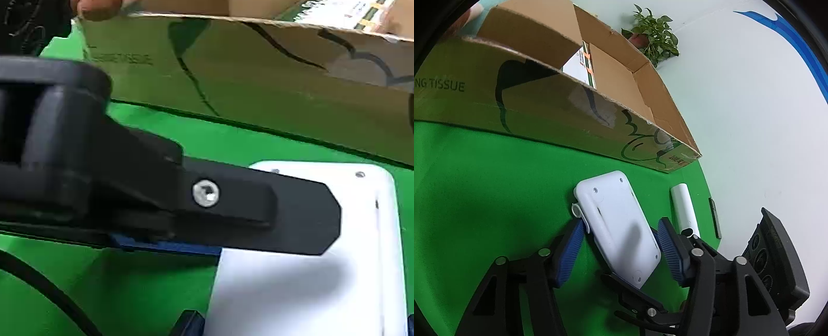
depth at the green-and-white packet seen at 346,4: 227mm
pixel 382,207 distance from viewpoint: 121mm
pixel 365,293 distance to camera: 102mm
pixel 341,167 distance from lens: 139mm
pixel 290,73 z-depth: 161mm
